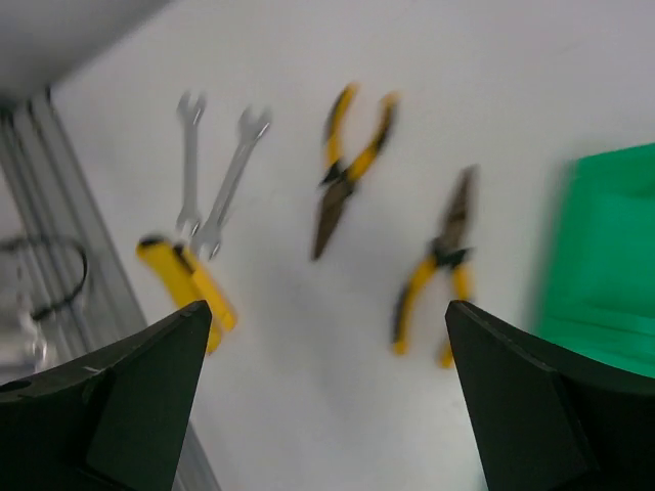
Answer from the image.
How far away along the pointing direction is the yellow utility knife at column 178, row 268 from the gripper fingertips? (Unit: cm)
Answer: Approximately 15.4 centimetres.
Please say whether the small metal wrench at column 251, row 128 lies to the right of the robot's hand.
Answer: nope
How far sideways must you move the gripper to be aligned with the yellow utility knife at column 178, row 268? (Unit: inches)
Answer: Approximately 5.5 inches left.
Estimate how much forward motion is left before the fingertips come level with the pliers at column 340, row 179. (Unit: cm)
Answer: Around 19.8 centimetres forward.
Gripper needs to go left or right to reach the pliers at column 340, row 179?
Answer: From what I can see, right.
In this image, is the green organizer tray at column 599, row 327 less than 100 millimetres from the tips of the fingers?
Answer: nope
